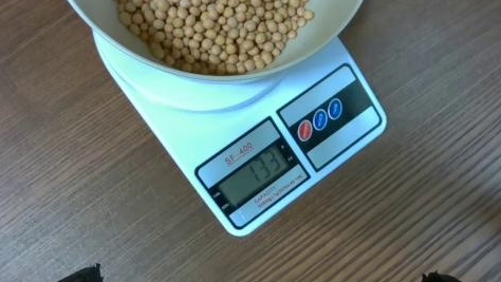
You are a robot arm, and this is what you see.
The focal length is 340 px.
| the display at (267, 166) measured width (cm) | 1.9 |
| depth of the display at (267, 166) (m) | 0.253 |
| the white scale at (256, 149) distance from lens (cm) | 24.9 |
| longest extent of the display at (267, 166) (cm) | 5.2 |
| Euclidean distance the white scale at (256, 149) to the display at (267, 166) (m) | 0.015 |
